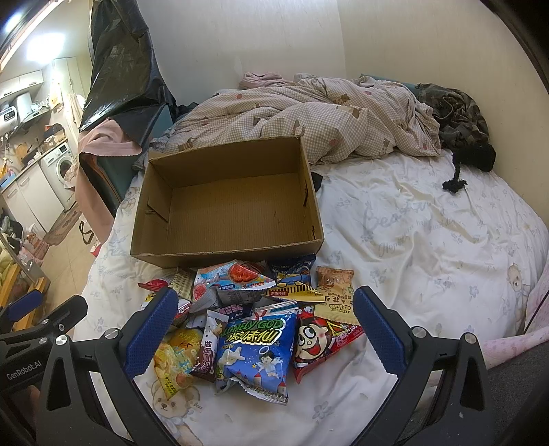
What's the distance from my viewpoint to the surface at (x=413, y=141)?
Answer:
50.1 cm
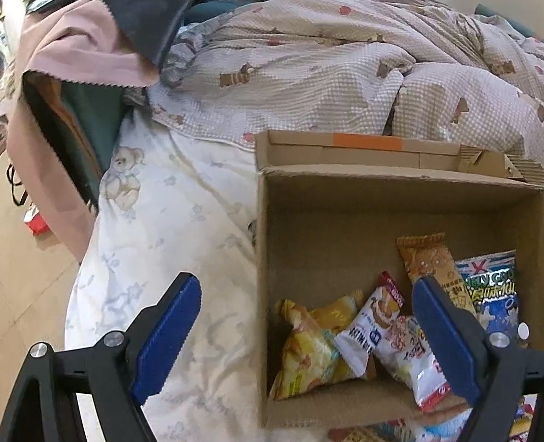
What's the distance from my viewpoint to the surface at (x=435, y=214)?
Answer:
29.7 cm
